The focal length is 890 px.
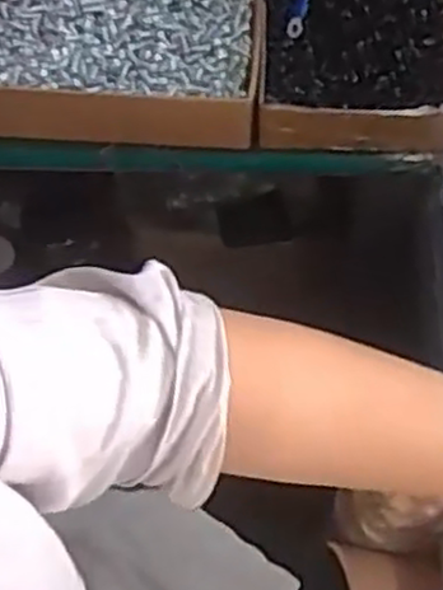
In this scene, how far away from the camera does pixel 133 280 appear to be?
40.8 cm

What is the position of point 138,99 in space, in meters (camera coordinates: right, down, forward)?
(-0.051, -0.121, 0.544)

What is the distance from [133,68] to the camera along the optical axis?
1.878 feet

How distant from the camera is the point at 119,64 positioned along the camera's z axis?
57.4cm

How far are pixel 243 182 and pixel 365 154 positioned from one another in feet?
1.045

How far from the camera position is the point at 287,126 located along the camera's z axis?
21.89 inches

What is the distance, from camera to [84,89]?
1.832 feet

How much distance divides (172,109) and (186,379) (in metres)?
0.216

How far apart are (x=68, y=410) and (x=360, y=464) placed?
0.150 meters

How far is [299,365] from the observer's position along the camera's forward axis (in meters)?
0.425

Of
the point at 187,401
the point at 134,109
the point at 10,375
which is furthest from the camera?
the point at 134,109

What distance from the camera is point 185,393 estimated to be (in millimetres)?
397

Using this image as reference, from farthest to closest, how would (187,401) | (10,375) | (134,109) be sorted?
(134,109) > (187,401) > (10,375)

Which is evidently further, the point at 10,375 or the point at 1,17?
the point at 1,17

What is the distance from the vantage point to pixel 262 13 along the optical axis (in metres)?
0.576

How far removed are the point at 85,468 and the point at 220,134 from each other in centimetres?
26.2

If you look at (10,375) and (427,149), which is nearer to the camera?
(10,375)

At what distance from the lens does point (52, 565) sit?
372mm

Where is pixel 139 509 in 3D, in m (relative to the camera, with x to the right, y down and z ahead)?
(-0.052, 0.135, 0.599)

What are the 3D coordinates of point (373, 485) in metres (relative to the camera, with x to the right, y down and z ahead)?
(0.074, 0.091, 0.440)

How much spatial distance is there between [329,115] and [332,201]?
465 millimetres

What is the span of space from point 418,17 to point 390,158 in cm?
10.5

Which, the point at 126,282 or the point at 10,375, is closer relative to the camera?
the point at 10,375
